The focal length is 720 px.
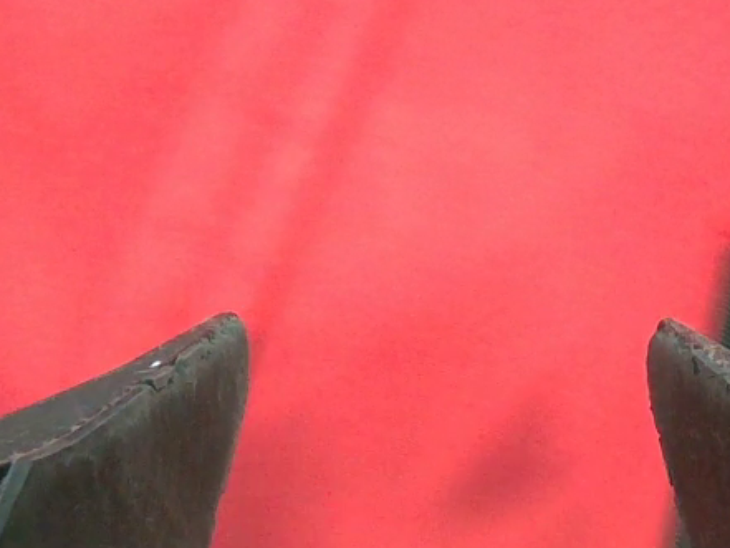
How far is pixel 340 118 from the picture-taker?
0.197 meters

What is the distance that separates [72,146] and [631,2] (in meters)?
0.166

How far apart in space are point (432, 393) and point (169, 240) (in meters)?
0.082

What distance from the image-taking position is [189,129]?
0.654ft

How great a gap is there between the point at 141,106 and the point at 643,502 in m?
0.176

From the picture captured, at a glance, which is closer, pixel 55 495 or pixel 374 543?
pixel 55 495

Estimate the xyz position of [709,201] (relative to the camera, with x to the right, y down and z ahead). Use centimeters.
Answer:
(10.2, -2.1, 19.9)

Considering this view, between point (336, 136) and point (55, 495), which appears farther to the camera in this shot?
point (336, 136)

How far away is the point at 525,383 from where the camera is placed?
0.195m

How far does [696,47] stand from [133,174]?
6.58 inches

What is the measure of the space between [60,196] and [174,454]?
0.357 ft

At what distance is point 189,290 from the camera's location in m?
0.201

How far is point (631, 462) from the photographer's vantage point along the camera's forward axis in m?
0.194

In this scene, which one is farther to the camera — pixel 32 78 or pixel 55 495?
pixel 32 78

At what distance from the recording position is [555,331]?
0.643 feet

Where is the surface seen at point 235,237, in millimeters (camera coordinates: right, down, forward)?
(-34, -10, 200)

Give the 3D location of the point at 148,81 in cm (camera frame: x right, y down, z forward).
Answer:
(-5.8, -5.2, 20.0)

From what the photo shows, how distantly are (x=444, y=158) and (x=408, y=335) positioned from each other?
0.050 metres

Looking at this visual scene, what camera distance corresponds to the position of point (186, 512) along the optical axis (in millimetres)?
121

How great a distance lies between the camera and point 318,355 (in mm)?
197

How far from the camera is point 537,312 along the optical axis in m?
0.196
